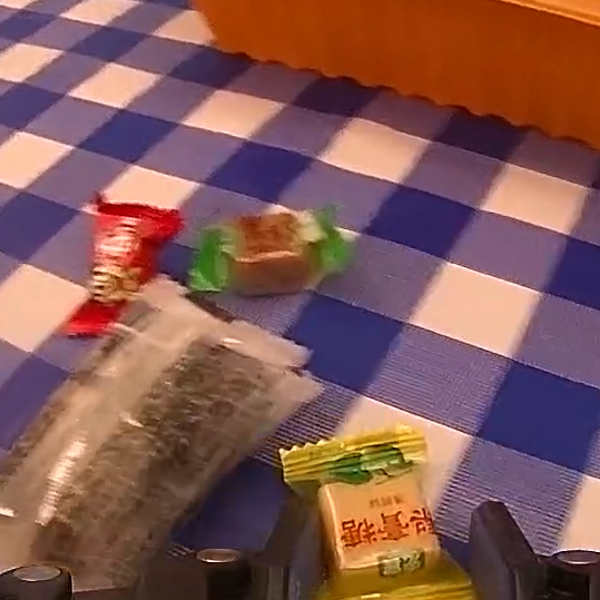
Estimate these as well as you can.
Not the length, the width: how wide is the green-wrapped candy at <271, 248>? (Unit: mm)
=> 24 millimeters.
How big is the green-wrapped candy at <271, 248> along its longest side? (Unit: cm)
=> 4.2 centimeters.
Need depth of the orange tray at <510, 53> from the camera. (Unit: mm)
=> 259 millimeters.
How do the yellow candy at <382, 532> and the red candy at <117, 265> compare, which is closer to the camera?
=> The yellow candy.
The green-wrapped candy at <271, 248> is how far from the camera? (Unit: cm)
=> 21.8 centimeters.
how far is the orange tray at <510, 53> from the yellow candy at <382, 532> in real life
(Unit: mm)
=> 174 millimeters.
